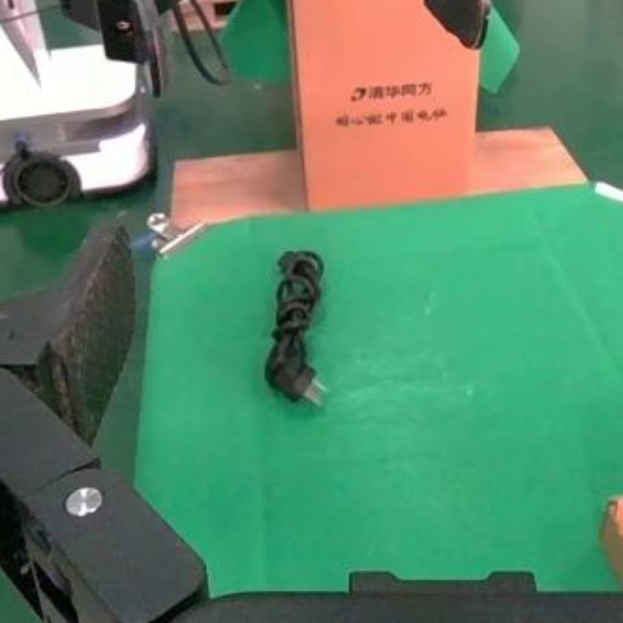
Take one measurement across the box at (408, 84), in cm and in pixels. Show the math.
True span: about 27.9 cm
Opposite edges: (296, 91), (477, 81)
Span in the image = sqrt((477 - 296)^2 + (91 - 81)^2) = 181 px
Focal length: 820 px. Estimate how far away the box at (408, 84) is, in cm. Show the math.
Depth = focal length * true span / span in the image = 820 * 27.9 / 181 = 126.4 cm
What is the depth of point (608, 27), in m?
2.259
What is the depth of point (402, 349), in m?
0.801
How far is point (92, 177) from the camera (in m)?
1.519
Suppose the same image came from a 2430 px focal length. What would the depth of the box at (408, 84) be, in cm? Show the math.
Depth = focal length * true span / span in the image = 2430 * 27.9 / 181 = 374.6 cm
